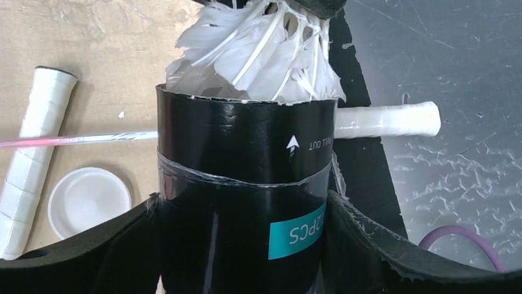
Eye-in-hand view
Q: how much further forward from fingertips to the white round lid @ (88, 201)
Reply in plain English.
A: Looking down the gripper's axis, the fingertips are behind the white round lid @ (88, 201) by 6.5 centimeters.
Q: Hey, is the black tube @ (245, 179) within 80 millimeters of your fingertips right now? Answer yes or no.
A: yes
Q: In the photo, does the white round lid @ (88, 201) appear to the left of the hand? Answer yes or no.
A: yes
